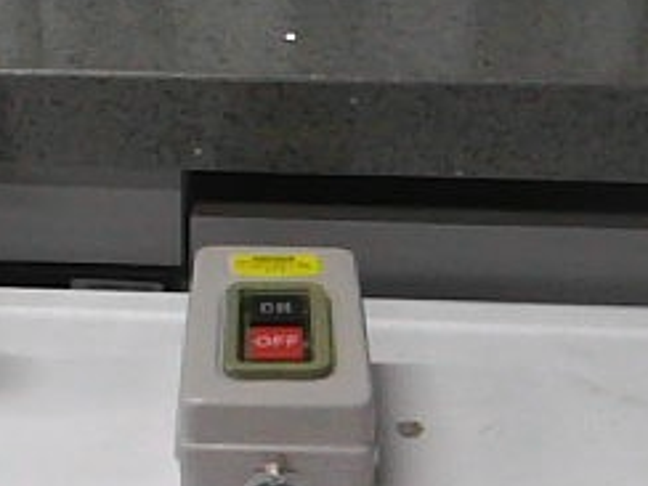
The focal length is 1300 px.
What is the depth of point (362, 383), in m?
0.38
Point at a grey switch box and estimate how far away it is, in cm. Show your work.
Position in the image: (274, 399)
Endpoints: (181, 391), (373, 391)
Apparent size = 373 - 181 = 192 px
True size ≈ 5.5 cm
Depth = focal length * true size / apparent size = 1300 * 5.5 / 192 = 37.2 cm
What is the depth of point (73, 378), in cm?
48.0
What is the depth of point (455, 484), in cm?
41.9
